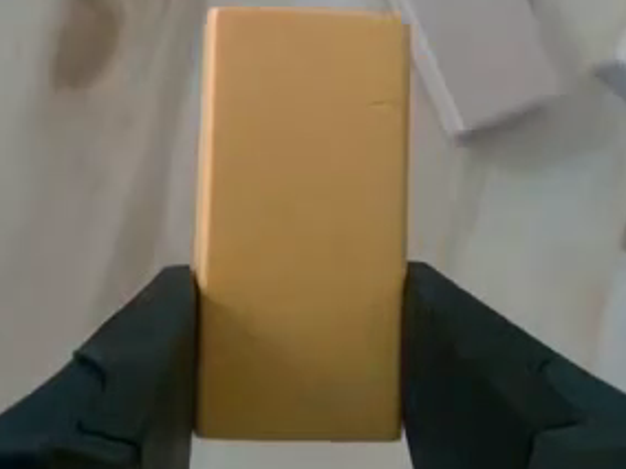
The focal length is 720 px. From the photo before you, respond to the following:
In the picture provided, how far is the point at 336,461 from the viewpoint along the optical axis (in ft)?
0.65

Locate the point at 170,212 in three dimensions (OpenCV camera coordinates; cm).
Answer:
(-3.9, -0.6, 19.4)

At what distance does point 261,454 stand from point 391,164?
4.63 inches

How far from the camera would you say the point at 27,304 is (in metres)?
0.19

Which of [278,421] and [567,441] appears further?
[278,421]

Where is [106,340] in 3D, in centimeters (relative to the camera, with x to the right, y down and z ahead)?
(-2.3, 1.2, 7.8)

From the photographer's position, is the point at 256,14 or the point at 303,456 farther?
the point at 303,456

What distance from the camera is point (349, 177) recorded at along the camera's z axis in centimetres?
10.3

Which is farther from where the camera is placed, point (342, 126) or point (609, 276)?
point (609, 276)

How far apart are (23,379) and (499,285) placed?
13.2cm

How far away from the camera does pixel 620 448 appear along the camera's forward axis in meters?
0.06

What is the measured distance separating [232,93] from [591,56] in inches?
5.41

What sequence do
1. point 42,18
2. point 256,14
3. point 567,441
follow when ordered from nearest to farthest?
1. point 567,441
2. point 256,14
3. point 42,18

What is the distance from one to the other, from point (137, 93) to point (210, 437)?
118 millimetres

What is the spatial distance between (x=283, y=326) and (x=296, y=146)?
0.085ft

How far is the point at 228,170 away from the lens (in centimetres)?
10.1

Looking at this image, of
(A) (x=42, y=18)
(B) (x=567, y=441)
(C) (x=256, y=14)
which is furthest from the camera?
(A) (x=42, y=18)

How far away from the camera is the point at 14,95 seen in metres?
0.19

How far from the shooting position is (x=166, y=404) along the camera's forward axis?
0.251 feet

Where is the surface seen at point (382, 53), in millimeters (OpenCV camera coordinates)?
(10, -26, 104)

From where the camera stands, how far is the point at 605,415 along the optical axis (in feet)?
0.23

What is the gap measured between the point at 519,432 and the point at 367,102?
0.05m

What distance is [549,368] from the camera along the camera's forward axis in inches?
3.11
